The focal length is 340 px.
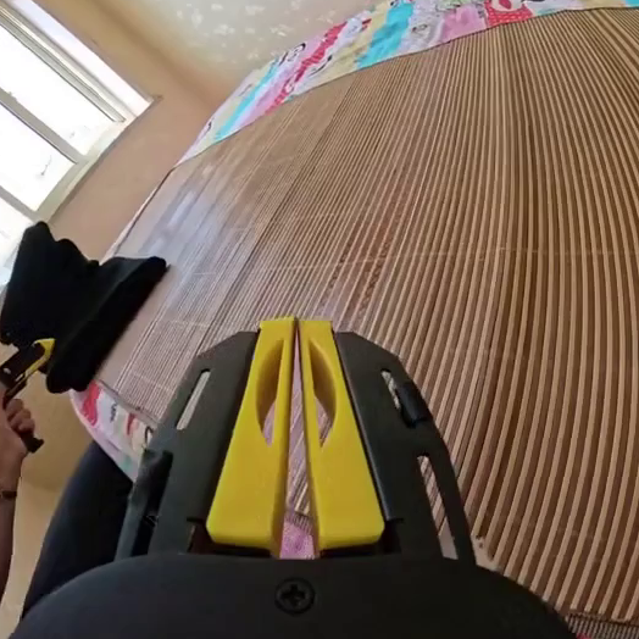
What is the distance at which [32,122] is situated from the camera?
127.2cm

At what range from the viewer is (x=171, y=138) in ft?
5.381

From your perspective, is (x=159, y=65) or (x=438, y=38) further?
(x=159, y=65)

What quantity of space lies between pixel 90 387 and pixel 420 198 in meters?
0.669

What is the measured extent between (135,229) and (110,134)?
1027 mm

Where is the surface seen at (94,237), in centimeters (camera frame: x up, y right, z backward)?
(41.8, -110.1, -143.9)

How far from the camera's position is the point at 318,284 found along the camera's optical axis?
1.151 ft

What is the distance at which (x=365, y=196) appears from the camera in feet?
1.280

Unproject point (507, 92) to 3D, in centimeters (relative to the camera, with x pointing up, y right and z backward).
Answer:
(28.9, 24.3, -34.7)

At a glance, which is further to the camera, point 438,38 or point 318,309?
point 438,38

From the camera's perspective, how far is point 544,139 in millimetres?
280

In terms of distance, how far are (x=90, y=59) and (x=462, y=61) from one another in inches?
81.57

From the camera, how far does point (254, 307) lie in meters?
0.394

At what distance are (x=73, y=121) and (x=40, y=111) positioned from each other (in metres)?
0.211

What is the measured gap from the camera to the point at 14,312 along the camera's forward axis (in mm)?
661

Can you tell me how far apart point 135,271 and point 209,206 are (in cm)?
20.9

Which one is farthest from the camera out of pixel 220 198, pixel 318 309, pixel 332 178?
pixel 220 198

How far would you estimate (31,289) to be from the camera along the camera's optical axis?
2.235 feet

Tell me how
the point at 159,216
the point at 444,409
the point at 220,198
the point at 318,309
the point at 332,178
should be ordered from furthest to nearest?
1. the point at 159,216
2. the point at 220,198
3. the point at 332,178
4. the point at 318,309
5. the point at 444,409

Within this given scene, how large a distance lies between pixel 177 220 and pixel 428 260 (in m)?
0.709

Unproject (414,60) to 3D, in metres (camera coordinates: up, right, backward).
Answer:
(0.494, 0.188, -0.539)

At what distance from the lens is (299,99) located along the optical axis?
2.509 ft

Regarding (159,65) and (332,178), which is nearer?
(332,178)
